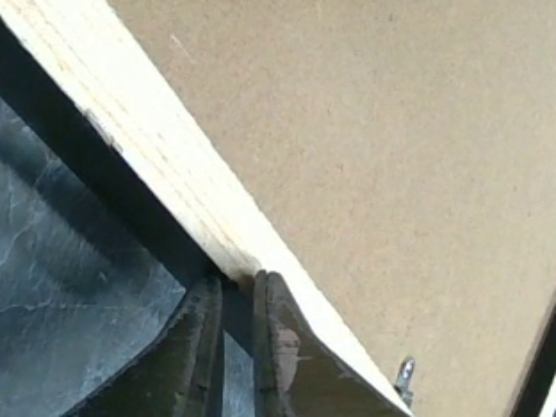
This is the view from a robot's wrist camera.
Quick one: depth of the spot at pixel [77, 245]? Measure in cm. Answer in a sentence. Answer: From the lens, the spot at pixel [77, 245] is about 13.8 centimeters away.
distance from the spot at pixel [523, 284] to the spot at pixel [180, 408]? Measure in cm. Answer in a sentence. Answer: Measured in 3D, the distance from the spot at pixel [523, 284] to the spot at pixel [180, 408] is 22.8 centimeters.
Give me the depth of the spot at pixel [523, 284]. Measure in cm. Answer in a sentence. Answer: The distance from the camera to the spot at pixel [523, 284] is 28.8 centimeters.
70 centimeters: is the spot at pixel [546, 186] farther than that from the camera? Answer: no
